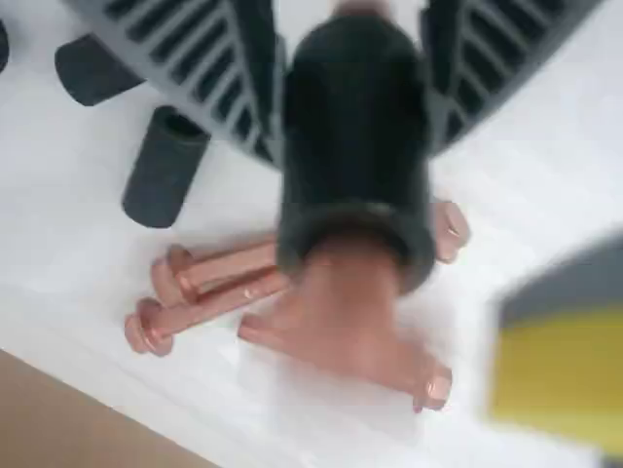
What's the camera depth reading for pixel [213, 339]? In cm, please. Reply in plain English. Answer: Looks like 26.5 cm.
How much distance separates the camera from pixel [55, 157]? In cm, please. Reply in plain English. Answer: Its depth is about 30.6 cm.
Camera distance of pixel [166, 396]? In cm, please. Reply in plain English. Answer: Roughly 24.7 cm from the viewpoint.
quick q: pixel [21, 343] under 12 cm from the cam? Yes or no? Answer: No.
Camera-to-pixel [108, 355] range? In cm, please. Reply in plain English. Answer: Looks like 26.9 cm.
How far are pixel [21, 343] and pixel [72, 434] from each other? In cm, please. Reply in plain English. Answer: I get 7.8 cm.
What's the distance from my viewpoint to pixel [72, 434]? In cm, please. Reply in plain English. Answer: Close to 24.2 cm.
